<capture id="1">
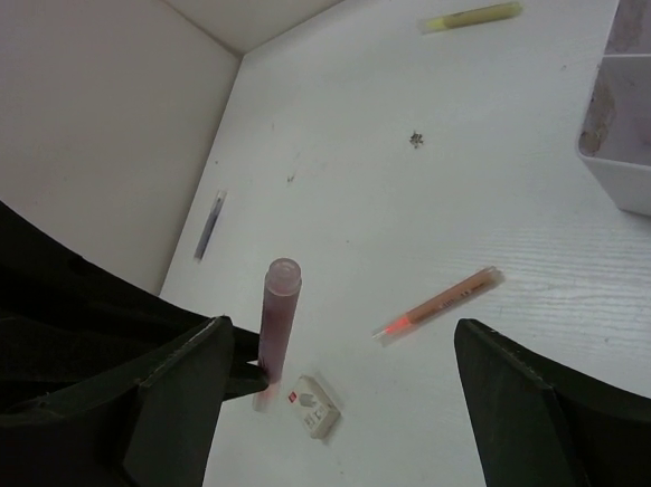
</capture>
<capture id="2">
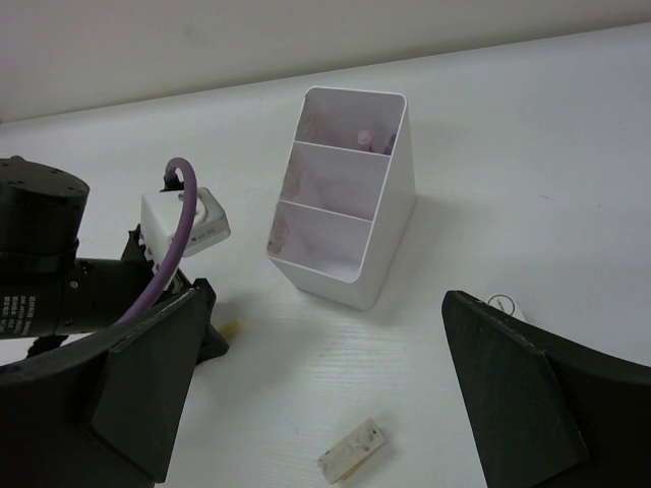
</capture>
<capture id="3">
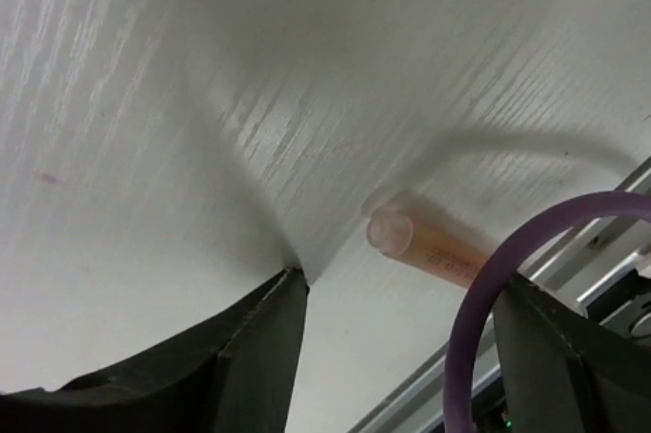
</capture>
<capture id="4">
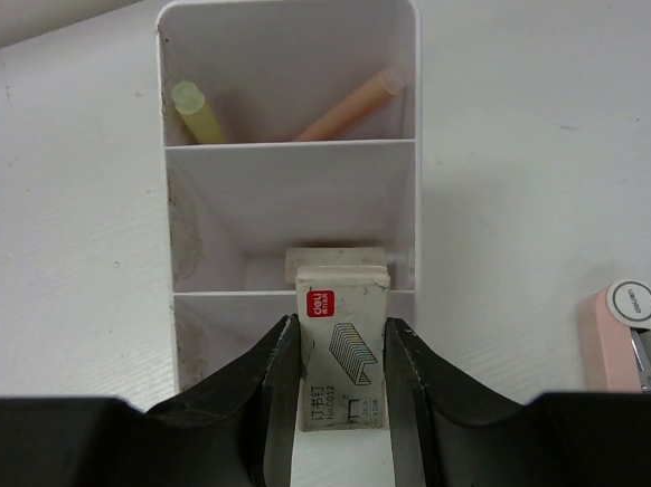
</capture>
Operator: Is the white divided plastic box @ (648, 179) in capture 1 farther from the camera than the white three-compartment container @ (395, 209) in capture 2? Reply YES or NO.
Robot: NO
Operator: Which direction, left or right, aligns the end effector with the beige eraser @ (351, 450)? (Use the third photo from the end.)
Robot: Right
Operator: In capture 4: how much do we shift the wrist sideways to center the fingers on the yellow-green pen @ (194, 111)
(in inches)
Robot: 2.2 inches to the left
